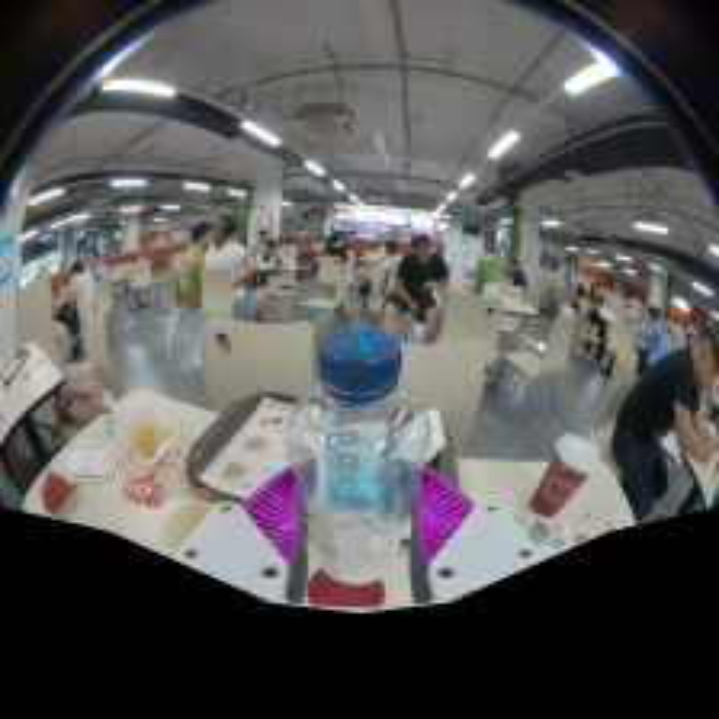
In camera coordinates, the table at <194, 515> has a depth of 22 centimetres.
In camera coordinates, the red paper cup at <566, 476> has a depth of 29 centimetres.
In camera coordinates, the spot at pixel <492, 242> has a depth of 674 centimetres.
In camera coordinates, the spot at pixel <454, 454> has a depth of 44 centimetres.
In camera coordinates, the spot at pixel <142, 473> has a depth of 32 centimetres.
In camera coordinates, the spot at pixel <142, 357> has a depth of 234 centimetres.
